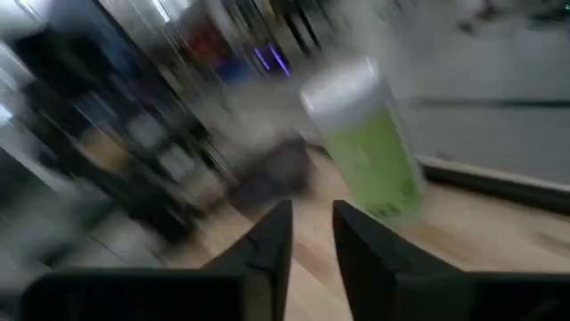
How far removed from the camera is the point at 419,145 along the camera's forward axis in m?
1.924

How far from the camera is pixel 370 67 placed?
39.1 centimetres

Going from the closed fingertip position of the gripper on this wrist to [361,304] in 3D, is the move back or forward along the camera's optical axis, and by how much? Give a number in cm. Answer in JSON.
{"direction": "back", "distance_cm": 3.3}

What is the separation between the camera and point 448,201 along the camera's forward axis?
0.427 m

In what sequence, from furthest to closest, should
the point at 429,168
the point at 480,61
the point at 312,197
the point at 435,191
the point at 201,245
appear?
the point at 480,61
the point at 201,245
the point at 312,197
the point at 429,168
the point at 435,191

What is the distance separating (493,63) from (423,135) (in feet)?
2.837

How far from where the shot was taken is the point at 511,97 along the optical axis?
5.786ft

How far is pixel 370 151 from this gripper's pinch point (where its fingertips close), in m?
0.265

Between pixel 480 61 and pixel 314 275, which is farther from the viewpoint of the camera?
pixel 480 61

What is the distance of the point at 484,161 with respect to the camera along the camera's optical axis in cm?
152.4

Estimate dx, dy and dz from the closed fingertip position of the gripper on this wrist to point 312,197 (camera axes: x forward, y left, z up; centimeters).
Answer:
(52.2, -4.6, -6.0)

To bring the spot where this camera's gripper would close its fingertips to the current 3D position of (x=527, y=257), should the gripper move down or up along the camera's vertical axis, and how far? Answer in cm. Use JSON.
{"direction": "down", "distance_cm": 8.7}

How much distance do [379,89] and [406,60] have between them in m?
3.173

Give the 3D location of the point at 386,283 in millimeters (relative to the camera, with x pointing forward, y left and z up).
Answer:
(61, -21, -26)

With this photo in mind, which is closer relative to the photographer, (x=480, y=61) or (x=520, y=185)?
(x=520, y=185)

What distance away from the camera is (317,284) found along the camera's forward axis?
439 mm

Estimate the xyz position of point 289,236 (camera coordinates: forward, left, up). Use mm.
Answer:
(80, -1, -21)

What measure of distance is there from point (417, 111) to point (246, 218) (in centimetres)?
200.4

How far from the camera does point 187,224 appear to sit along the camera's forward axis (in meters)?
0.699

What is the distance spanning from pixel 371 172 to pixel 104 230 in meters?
1.022

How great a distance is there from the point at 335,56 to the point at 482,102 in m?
3.052

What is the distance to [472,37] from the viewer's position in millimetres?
2657

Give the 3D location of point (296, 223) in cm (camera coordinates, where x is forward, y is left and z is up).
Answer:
(58.9, -2.1, -12.6)

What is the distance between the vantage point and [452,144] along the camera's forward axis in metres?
1.758

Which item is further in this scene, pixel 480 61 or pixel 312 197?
pixel 480 61

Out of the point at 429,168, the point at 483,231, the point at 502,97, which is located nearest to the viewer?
the point at 483,231

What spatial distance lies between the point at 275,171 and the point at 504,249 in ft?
1.459
